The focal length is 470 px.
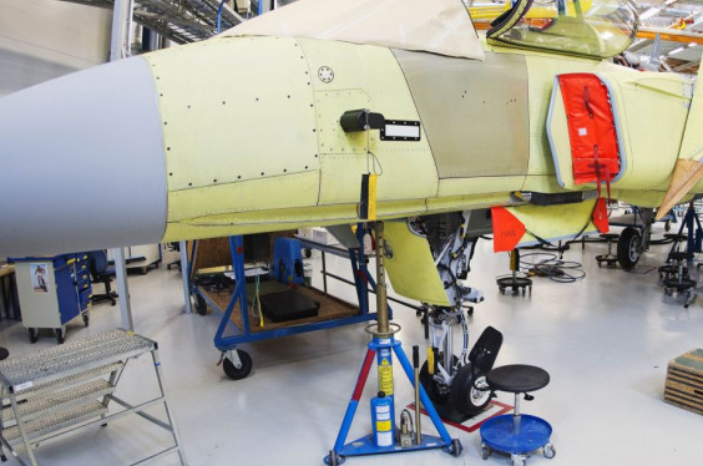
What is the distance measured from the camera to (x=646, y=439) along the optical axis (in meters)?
3.48

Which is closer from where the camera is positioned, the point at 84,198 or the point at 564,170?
the point at 84,198

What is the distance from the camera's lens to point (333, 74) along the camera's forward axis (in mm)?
2430

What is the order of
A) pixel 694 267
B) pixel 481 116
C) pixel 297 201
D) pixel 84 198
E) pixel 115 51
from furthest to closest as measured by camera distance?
pixel 694 267 → pixel 115 51 → pixel 481 116 → pixel 297 201 → pixel 84 198

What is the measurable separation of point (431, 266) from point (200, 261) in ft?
17.6

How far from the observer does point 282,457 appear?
146 inches

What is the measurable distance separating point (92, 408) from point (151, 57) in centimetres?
294

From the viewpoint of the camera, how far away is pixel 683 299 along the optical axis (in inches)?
267

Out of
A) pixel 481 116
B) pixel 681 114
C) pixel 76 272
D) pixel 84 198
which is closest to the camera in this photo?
pixel 84 198

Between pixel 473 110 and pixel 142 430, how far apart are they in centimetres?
371

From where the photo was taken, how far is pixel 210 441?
13.2 feet

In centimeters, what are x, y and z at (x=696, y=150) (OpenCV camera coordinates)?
(267, -64, 330)

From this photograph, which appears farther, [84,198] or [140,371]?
[140,371]

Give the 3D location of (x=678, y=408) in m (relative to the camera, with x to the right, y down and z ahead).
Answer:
(2.91, 1.54, 3.89)

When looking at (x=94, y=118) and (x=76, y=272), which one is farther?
(x=76, y=272)

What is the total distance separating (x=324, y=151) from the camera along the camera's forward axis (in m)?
2.36

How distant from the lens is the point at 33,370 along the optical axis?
3.38 m

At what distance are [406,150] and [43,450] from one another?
379 centimetres

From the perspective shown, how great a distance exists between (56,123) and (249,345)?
14.7 ft

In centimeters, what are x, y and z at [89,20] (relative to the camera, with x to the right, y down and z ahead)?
(-416, -349, 828)

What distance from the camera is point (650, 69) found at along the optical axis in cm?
531

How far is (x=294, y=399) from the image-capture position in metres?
4.61

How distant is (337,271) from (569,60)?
757 centimetres
